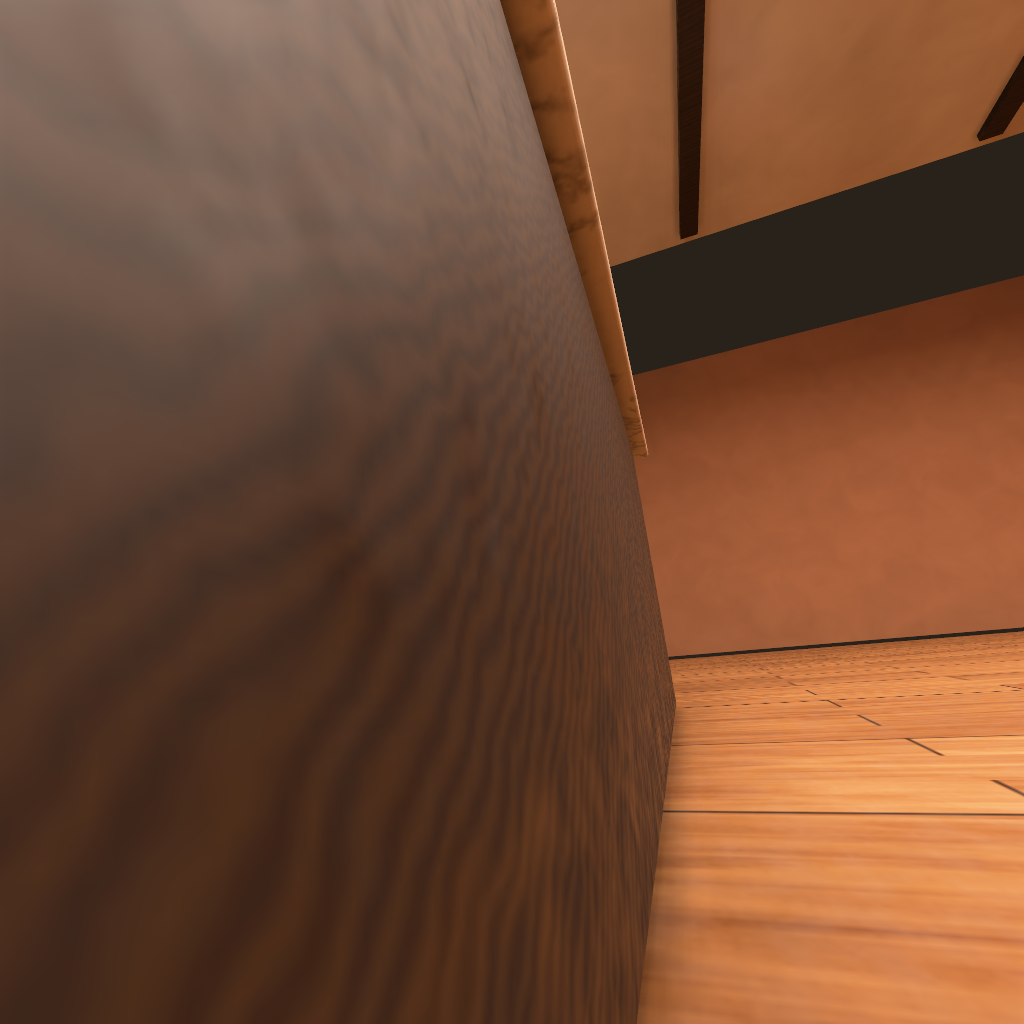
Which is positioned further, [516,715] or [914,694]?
[914,694]

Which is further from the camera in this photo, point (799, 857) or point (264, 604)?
point (799, 857)

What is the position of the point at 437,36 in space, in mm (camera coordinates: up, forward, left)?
(233, 235, 36)

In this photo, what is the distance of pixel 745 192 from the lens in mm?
3268

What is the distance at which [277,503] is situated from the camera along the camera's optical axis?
0.084 meters

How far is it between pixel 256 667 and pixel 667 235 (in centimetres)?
423.0

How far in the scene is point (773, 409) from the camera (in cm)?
491.6

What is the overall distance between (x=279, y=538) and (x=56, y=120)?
6.1cm

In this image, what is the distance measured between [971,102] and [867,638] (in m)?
3.813

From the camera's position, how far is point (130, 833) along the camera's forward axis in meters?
0.054

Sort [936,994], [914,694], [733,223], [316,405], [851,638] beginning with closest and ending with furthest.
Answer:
[316,405], [936,994], [914,694], [733,223], [851,638]

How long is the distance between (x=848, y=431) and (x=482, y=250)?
18.107 ft

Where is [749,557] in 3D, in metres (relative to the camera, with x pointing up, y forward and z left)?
(-0.444, 4.674, -2.317)

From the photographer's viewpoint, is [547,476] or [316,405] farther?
[547,476]

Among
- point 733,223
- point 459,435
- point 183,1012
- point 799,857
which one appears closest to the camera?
point 183,1012

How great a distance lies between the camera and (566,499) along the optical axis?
341mm

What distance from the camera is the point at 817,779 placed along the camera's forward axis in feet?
2.236

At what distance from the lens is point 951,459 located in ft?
14.146

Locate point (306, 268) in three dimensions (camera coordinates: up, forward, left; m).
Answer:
(0.052, 0.103, 0.044)

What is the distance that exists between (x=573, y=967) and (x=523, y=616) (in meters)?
0.134

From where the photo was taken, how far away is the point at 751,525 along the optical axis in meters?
4.734

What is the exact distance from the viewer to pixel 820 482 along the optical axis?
15.155ft

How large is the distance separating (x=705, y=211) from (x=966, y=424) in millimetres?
3194
